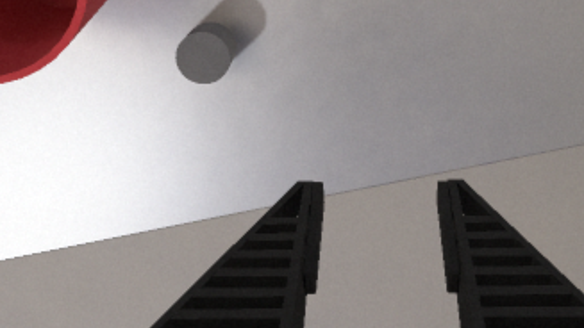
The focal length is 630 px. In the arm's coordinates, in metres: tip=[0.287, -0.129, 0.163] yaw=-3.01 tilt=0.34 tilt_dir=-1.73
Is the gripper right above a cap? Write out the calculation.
Cap: at (206, 52)
Where the gripper would land: (340, 33)
Gap right in the picture ≈ -0.065 m
Gap up in the picture ≈ -0.003 m
Picture right, in the arm's axes = (cos(yaw), sin(yaw)) = (cos(-3.01), sin(-3.01)) = (-0.991, -0.131)
Picture up, in the arm's axes = (-sin(yaw), cos(yaw)) = (0.131, -0.991)
Move = gap right * picture right + gap up * picture up = -0.065 * (-0.991, -0.131) + (-0.003) * (0.131, -0.991) = (0.064, 0.011) m
Target = tip + move = (0.287, -0.129) + (0.064, 0.011) = (0.351, -0.118) m
Length of the move = sqrt(0.064^2 + 0.011^2) = 0.065 m
Lined up (within 0.02 m)? 0.065 >= 0.02, so no
